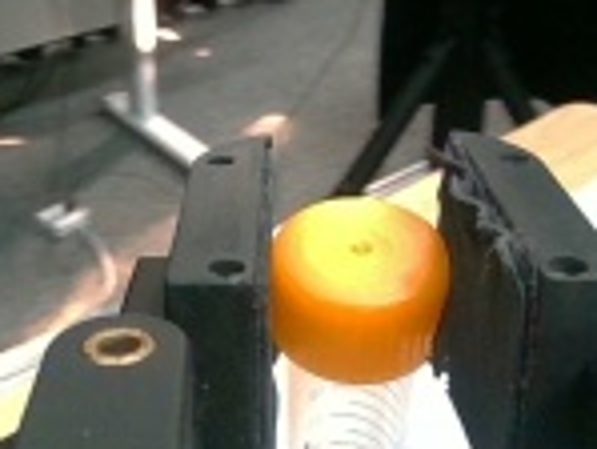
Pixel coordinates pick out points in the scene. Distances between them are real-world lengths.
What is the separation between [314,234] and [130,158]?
178.1 cm

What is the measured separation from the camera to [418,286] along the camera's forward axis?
0.10m

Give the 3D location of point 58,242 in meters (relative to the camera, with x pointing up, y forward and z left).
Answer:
(-0.032, 1.591, 0.442)

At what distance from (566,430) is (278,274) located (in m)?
0.04

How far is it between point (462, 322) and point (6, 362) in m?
1.33

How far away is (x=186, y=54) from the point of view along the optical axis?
2.31 metres

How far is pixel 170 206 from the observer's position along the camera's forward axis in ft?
5.59

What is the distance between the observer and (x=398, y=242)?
10.6 cm

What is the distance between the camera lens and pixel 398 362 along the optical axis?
0.10 metres

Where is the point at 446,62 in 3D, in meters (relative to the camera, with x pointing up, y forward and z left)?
(0.308, 1.642, -0.279)

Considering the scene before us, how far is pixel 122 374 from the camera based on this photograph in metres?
0.07

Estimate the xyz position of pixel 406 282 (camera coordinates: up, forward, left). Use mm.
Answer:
(-6, 99, -12)

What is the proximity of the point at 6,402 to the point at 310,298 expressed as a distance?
372 mm

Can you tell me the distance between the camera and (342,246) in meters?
0.10

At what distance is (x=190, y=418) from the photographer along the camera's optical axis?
2.54 inches

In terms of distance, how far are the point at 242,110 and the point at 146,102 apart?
0.846ft

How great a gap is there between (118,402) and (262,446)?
0.02 metres

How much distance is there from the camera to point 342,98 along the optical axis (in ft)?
6.96
